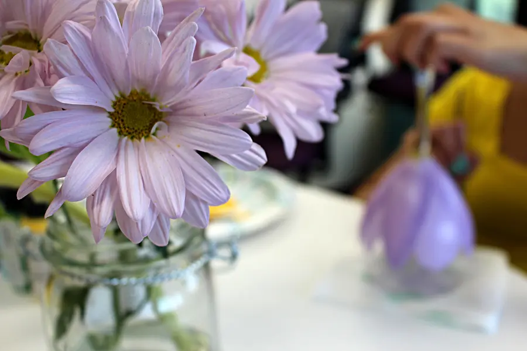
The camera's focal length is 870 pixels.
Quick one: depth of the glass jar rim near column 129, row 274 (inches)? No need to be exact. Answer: Maybe 18 inches.
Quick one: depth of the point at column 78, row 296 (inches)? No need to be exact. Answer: Maybe 18 inches.
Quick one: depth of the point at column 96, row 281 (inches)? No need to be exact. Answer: Maybe 18 inches.
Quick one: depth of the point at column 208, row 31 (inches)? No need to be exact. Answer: Maybe 16 inches.
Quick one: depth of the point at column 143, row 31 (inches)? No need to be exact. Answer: Maybe 14 inches.
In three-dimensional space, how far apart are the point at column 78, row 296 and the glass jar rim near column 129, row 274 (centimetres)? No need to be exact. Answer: It's about 3 centimetres.
